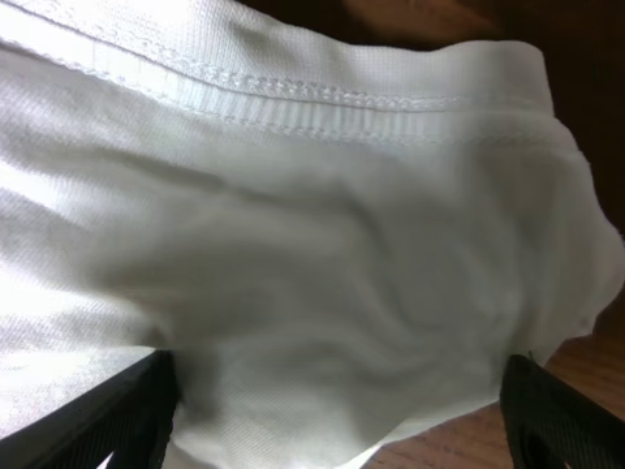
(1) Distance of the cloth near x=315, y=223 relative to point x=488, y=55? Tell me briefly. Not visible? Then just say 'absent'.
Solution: Somewhere around 5.2 centimetres.
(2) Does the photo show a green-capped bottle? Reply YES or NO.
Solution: NO.
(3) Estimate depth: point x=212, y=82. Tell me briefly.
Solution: Looks like 9.2 centimetres.
